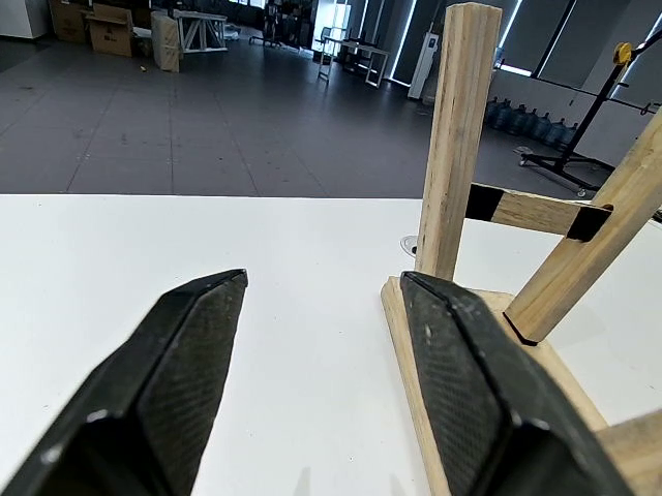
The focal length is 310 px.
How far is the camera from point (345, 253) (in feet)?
1.202

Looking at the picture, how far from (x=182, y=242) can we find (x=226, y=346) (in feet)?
0.883

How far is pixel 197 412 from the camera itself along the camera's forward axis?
67 millimetres

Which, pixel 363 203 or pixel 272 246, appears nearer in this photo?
pixel 272 246

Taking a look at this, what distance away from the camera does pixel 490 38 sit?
0.156 metres

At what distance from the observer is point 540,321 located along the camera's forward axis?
0.271 m

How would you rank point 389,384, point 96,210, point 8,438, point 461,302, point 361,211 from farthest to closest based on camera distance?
point 361,211 > point 96,210 > point 389,384 > point 8,438 > point 461,302

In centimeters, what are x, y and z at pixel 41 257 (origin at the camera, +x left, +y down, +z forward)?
(24.6, -0.5, 26.6)

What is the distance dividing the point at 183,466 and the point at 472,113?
19.6cm

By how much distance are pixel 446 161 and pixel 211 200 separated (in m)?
0.299

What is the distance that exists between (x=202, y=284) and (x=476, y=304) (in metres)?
0.065

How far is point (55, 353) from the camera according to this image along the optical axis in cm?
20.7

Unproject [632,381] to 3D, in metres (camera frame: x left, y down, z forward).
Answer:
(-0.295, 0.115, 0.304)

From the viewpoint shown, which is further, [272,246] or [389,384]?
[272,246]

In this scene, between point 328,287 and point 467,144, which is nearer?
point 467,144

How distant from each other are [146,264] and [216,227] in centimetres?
8.5

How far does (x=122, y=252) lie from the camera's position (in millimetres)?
291

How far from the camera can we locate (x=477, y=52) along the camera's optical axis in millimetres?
158

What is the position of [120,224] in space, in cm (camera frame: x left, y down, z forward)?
(21.5, -4.0, 32.0)

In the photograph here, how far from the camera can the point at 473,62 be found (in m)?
0.160

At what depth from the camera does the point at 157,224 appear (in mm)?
333

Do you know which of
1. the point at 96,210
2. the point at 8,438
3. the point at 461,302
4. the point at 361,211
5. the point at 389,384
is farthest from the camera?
the point at 361,211

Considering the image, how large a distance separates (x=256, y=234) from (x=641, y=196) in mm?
327
